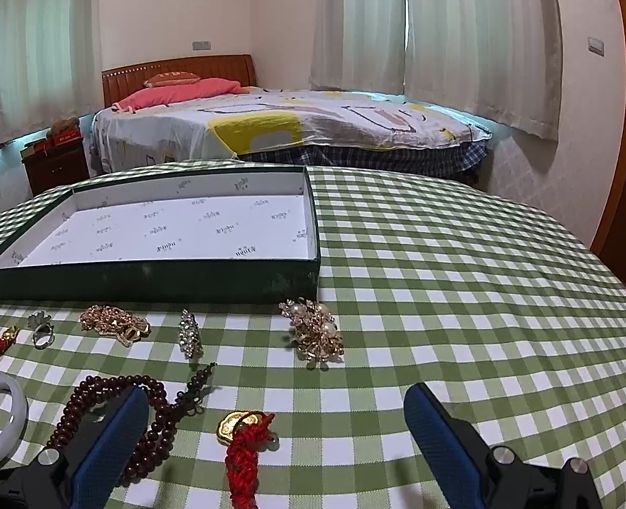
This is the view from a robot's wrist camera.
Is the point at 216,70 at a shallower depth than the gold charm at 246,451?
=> no
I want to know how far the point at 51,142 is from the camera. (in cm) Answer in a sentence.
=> The distance from the camera to the point at 51,142 is 149.6 cm.
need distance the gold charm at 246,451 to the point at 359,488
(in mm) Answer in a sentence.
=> A straight line from the gold charm at 246,451 to the point at 359,488 would be 52 mm long.
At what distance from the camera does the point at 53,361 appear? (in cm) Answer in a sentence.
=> Measured from the camera, the point at 53,361 is 14.5 cm away.
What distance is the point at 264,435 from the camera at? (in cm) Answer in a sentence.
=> In this image, the depth of the point at 264,435 is roughly 12.2 cm.
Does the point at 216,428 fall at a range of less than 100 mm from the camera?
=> no
